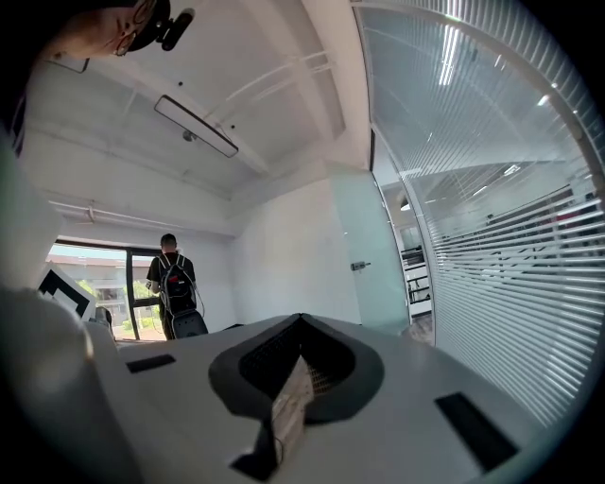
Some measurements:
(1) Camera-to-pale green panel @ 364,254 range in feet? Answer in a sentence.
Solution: It's about 5.0ft away.
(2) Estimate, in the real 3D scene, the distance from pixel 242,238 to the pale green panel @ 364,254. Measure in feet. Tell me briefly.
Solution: Straight line: 7.8ft.
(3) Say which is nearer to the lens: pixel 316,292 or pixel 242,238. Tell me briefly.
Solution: Closer: pixel 316,292
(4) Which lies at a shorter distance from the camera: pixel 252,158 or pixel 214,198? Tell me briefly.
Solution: Looks like pixel 252,158.
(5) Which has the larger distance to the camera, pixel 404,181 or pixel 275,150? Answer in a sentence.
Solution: Pixel 275,150 is the more distant one.
